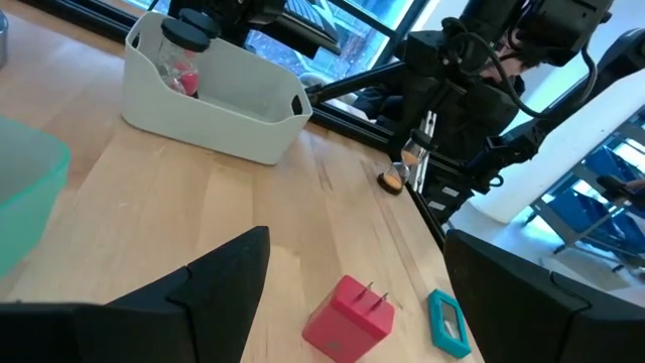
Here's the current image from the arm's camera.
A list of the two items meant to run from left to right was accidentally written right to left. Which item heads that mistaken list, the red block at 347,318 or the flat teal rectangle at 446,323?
The flat teal rectangle.
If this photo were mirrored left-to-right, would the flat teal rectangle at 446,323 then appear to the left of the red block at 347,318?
Yes.
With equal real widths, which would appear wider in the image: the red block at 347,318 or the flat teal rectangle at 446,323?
The red block.
